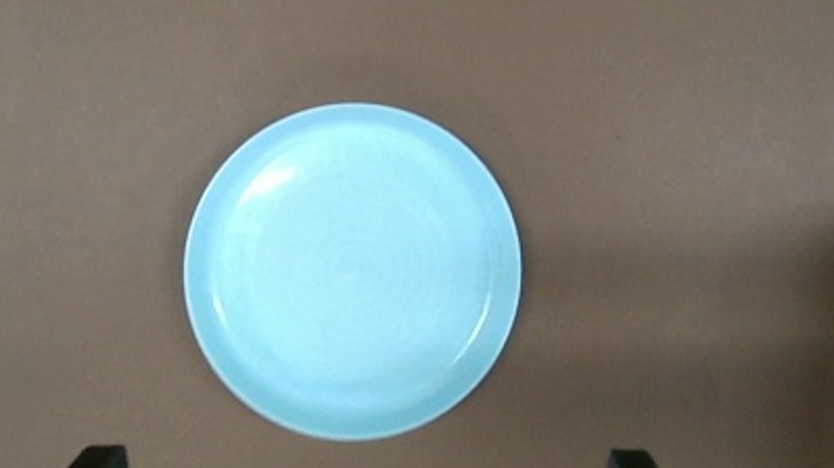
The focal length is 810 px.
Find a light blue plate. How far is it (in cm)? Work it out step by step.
Position in the image: (354, 268)
Opposite edges: (184, 272), (519, 272)
Span in pixels = 519 − 184 = 335 px
Physical span ≈ 18.5 cm
Depth = focal length × physical span ÷ span in pixels = 810 × 18.5 ÷ 335 = 44.7 cm
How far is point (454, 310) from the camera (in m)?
0.46
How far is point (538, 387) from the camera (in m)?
0.47
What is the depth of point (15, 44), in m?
0.46
